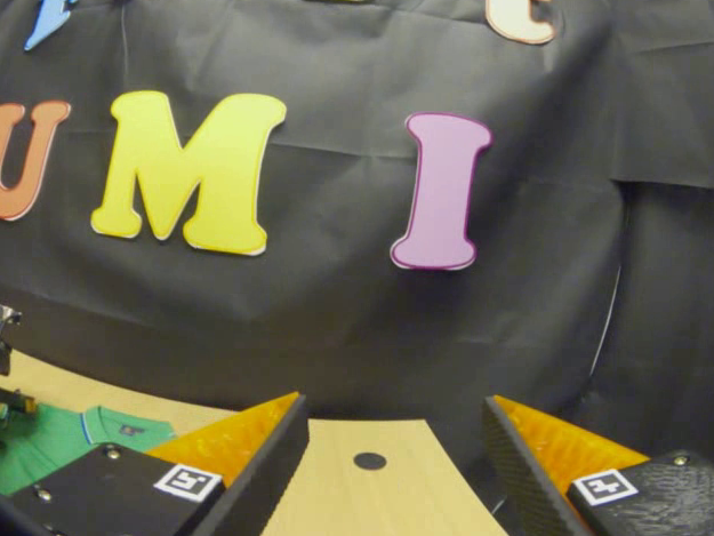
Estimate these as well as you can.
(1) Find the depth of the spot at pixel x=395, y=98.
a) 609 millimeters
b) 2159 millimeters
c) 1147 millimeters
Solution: a)
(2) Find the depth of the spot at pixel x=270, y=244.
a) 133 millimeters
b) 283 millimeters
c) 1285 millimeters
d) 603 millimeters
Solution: d)
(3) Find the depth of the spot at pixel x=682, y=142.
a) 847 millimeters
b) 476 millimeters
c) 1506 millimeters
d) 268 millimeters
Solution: b)
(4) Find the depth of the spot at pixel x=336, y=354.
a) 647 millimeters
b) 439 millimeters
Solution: a)
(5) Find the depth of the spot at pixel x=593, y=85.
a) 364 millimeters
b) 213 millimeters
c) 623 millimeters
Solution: c)
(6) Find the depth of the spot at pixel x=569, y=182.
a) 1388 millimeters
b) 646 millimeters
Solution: b)
